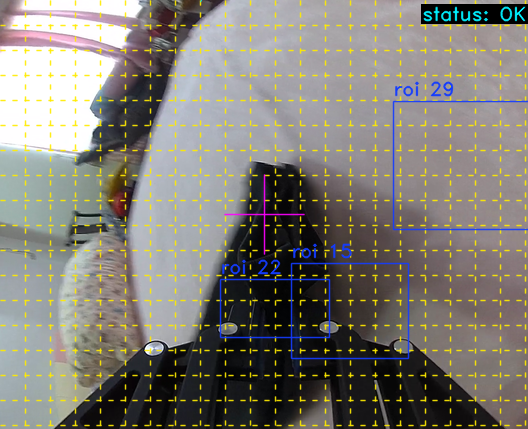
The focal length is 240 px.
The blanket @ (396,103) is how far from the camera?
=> 15.2 cm
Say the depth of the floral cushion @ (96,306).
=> 68.2 cm
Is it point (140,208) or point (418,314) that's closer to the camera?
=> point (418,314)
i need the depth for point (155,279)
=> 63.2 cm
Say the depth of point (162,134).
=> 79.6 cm
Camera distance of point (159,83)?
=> 118.1 cm
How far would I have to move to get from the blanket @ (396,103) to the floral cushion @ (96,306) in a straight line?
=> 99.0 cm
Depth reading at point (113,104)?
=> 114.0 cm
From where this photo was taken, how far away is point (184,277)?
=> 44.5 cm
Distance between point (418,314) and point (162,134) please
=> 89.7 cm
